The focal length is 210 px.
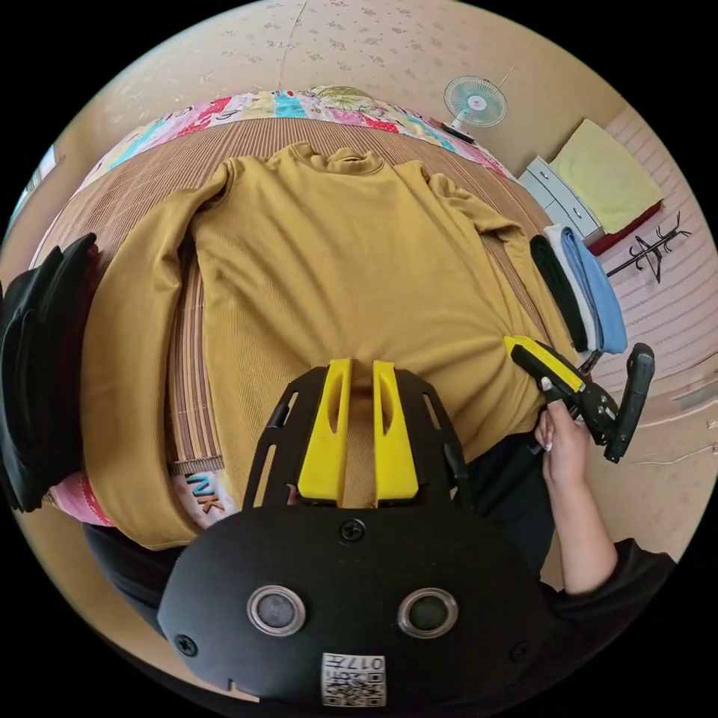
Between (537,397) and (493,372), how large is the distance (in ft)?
0.321

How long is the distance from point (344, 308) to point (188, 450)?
175 millimetres

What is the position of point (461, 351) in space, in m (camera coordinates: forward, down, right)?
(0.206, -0.015, 0.105)

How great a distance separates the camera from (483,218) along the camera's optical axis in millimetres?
290

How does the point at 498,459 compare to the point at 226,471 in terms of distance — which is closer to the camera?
the point at 226,471

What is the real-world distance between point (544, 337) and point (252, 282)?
0.430 meters

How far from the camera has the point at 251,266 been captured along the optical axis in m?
0.169

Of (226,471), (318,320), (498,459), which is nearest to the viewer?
(226,471)

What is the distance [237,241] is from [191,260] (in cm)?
5.1

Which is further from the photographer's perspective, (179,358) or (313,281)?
(313,281)

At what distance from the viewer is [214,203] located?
0.160m

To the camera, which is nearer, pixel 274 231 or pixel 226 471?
pixel 226 471

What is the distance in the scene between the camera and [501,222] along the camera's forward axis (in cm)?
28.5

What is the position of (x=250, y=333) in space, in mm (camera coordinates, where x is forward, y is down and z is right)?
(150, -25, -85)

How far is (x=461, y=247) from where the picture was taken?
25.2 centimetres

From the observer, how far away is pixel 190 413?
0.418 ft

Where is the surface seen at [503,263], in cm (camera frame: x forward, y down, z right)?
(30.2, -18.4, 25.7)

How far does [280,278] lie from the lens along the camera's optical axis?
0.174 m

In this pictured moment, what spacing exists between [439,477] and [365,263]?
204mm

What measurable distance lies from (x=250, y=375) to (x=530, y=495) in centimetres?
38.2

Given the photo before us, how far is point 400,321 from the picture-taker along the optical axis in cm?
19.8

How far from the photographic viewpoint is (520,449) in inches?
10.30

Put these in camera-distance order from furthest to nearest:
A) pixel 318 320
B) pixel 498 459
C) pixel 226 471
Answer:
pixel 498 459 → pixel 318 320 → pixel 226 471
